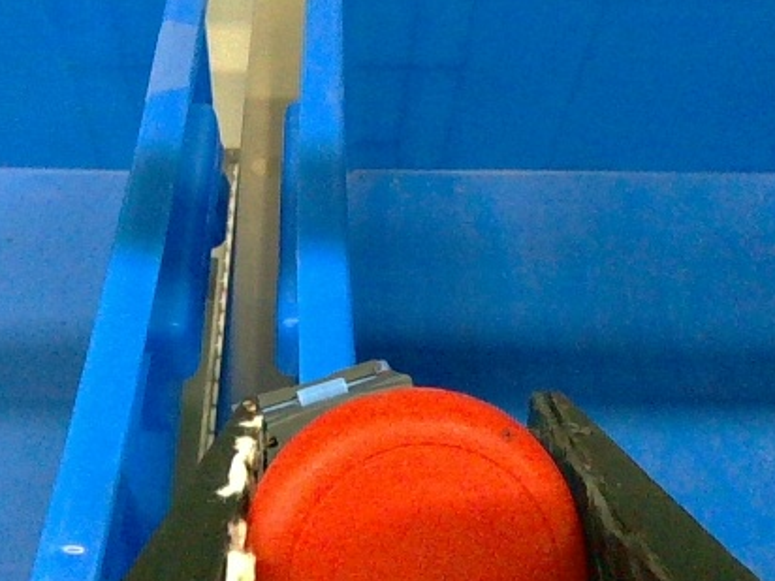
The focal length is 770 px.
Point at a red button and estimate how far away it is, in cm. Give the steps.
Location: (412, 544)
Opposite edges: (247, 536), (582, 536)
Size in the image = 582 − 247 = 335 px
Physical size ≈ 3.6 cm
Depth = focal length × physical size / size in the image = 770 × 3.6 / 335 = 8.3 cm
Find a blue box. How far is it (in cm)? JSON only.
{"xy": [617, 68], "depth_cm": 39.8}
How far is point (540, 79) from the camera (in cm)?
40.3
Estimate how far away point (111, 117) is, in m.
0.415
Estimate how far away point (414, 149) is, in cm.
44.3
